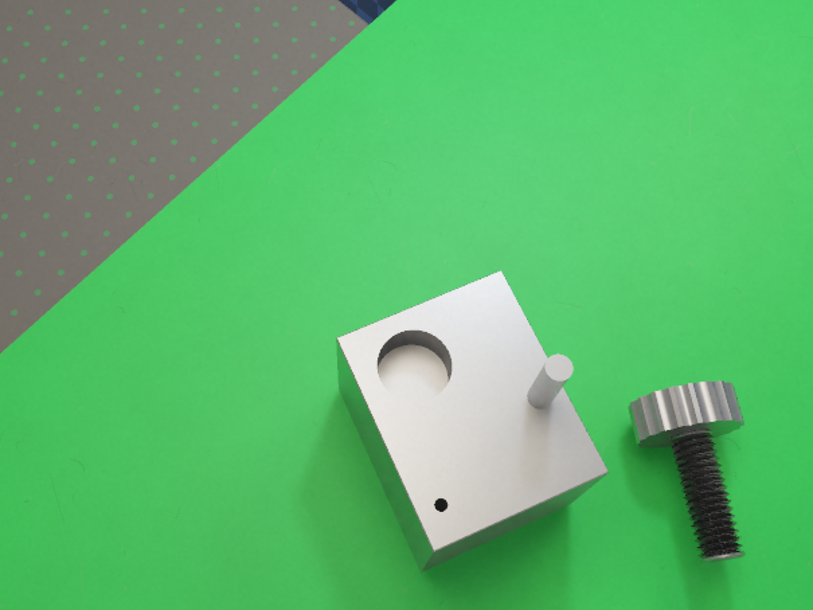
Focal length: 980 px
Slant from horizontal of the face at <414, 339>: 89°
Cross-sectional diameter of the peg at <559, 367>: 10 mm
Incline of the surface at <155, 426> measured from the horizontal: 0°
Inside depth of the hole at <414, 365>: 20 mm
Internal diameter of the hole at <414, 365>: 31 mm
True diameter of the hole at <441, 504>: 5 mm
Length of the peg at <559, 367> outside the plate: 40 mm
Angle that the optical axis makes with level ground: 69°
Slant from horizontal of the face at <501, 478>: 0°
